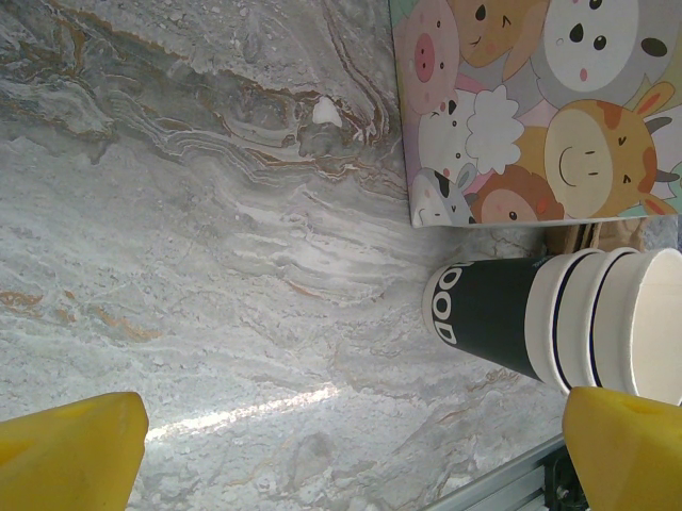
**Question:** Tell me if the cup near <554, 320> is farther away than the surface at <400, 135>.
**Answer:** No.

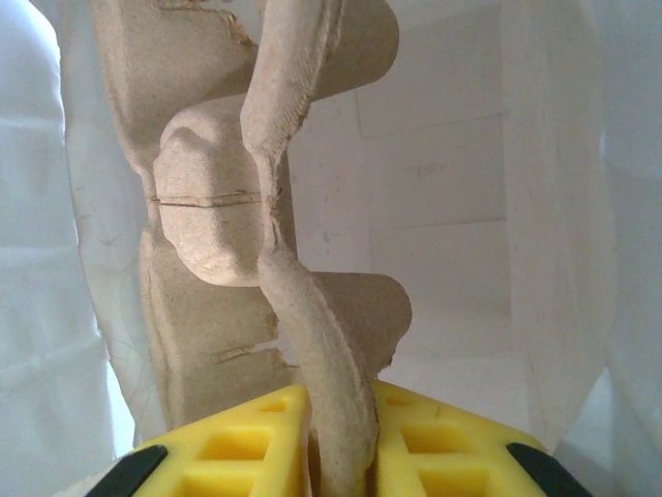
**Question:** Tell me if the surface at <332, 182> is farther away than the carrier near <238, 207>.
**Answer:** Yes.

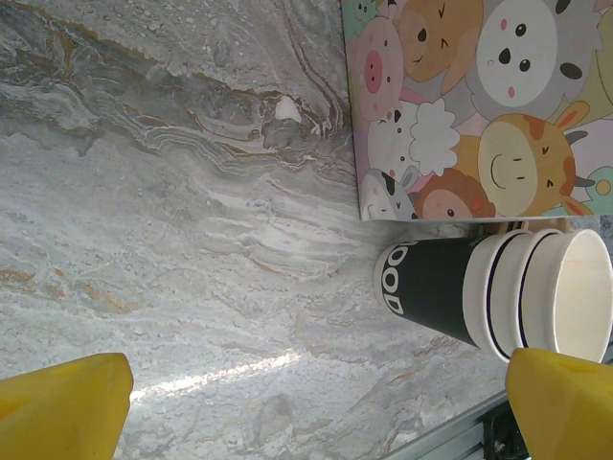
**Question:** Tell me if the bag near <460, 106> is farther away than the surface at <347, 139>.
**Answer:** No.

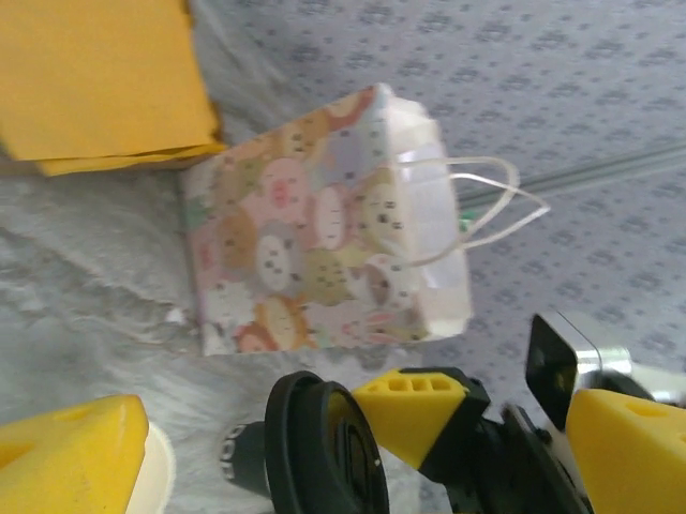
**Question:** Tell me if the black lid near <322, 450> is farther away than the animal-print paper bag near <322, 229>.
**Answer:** No.

